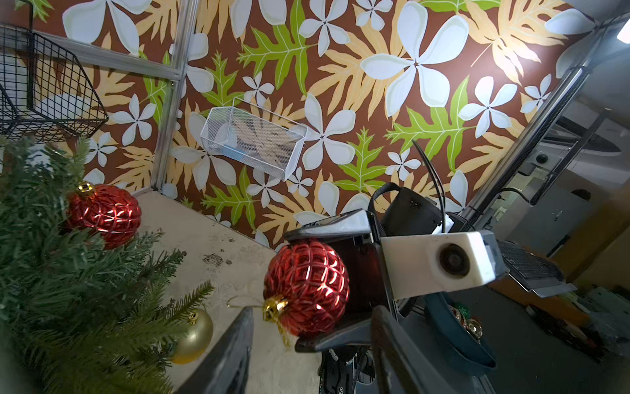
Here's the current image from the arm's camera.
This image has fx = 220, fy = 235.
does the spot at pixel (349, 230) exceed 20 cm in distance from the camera nope
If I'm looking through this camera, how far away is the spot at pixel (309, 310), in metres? 0.119 m
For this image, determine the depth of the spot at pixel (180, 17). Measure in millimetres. 643 mm
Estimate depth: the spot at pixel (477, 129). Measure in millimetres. 633 mm
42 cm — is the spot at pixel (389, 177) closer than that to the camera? nope
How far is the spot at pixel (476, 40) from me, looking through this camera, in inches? 22.6 in
